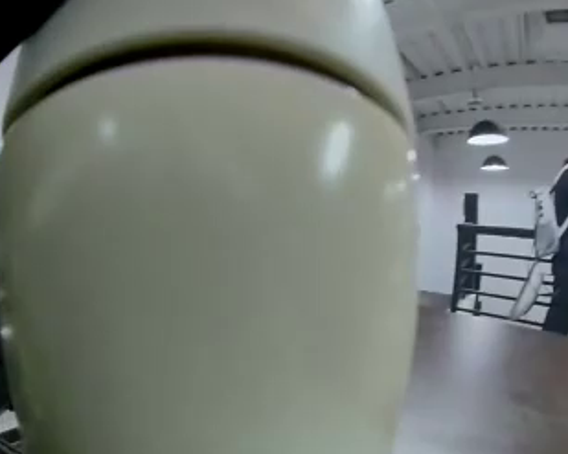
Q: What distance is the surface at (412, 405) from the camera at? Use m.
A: approx. 0.433 m
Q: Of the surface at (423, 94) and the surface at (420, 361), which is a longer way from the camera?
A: the surface at (423, 94)
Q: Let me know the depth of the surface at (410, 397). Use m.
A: approx. 0.456 m
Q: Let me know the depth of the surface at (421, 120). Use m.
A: approx. 5.474 m
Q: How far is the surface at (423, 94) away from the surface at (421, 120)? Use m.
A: approx. 1.686 m
